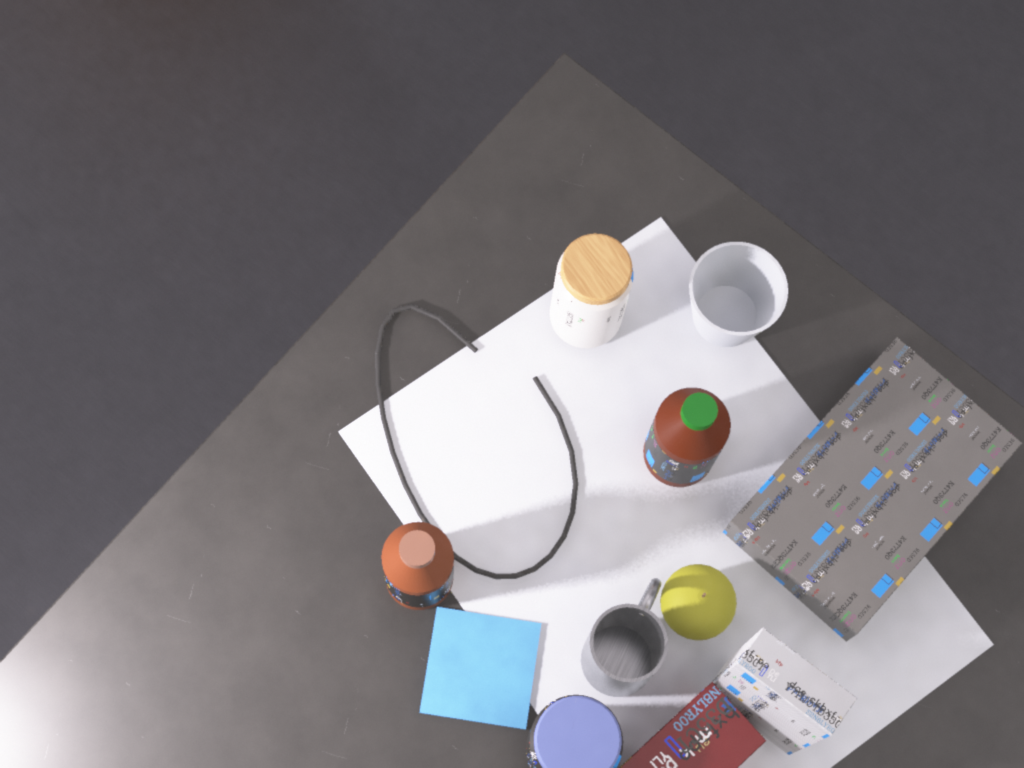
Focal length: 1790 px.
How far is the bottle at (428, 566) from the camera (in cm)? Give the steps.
True size ≈ 5.9 cm
Edges: (383, 566), (453, 566)
Size in pixels = 453 − 383 = 70 px
Depth = focal length × true size ÷ size in pixels = 1790 × 5.9 ÷ 70 = 150.9 cm
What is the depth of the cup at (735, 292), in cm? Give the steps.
True size ≈ 9.5 cm
Edges: (690, 299), (787, 286)
Size in pixels = √((787 − 690)² + (299 − 286)²) = 98 px
Depth = focal length × true size ÷ size in pixels = 1790 × 9.5 ÷ 98 = 173.5 cm
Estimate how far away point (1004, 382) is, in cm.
268.5
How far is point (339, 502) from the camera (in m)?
1.634
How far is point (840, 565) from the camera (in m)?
1.582
